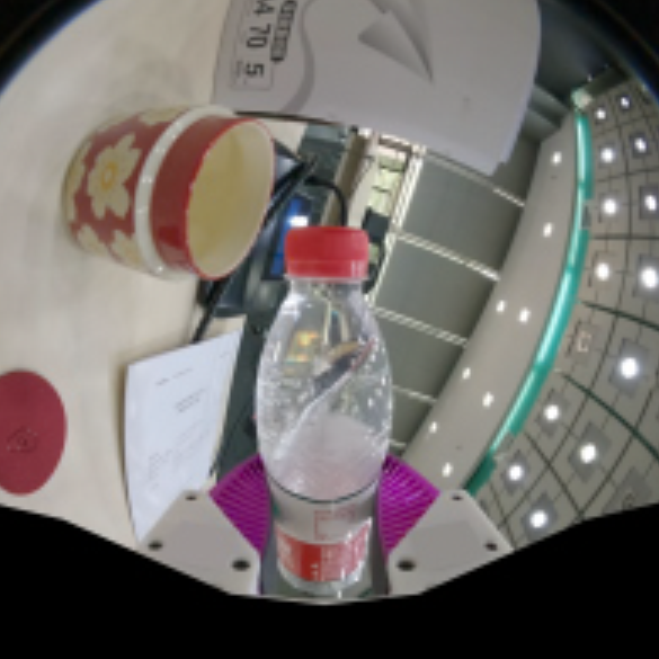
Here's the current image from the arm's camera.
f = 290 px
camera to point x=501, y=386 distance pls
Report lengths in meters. 3.27 metres
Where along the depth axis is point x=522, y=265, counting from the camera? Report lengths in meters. 3.58 metres
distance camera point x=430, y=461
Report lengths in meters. 4.42 metres
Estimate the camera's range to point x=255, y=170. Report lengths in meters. 0.14 metres
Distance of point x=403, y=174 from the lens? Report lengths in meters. 4.00 metres
